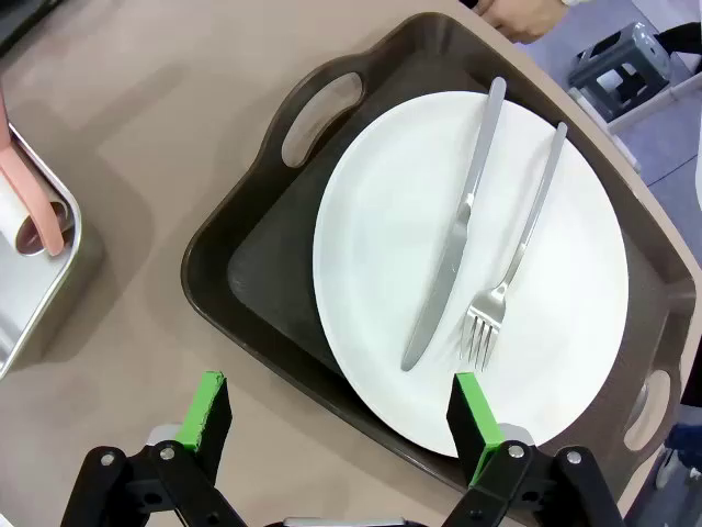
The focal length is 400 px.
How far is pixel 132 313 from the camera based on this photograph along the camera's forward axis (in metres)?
0.219

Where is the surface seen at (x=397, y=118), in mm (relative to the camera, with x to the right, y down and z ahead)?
(29, -98, 243)

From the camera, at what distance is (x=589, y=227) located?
27.4cm

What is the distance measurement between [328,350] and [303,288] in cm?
4.1

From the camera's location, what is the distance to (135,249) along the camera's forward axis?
0.737 ft

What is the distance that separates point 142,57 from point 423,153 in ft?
0.722

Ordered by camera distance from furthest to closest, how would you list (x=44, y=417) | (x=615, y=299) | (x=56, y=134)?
1. (x=615, y=299)
2. (x=56, y=134)
3. (x=44, y=417)

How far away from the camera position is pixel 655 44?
93.1 centimetres

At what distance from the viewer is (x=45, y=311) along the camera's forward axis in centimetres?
16.3

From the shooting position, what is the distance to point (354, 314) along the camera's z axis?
228 mm

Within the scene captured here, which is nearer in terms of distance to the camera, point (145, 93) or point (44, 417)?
point (44, 417)

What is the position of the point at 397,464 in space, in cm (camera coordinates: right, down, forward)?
(3.0, 12.9, 24.2)

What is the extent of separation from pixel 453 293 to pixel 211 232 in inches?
5.98

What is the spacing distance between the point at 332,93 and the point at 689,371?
454 mm

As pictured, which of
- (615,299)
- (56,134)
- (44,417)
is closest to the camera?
(44,417)

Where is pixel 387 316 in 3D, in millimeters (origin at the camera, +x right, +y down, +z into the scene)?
(21, 27, 237)

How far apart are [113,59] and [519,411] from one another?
0.388 meters

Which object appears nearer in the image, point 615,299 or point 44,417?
point 44,417

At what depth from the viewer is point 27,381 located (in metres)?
0.197

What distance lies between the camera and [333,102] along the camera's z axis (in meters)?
0.263

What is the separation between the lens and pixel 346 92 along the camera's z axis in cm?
26.6

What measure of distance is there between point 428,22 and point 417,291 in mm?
203
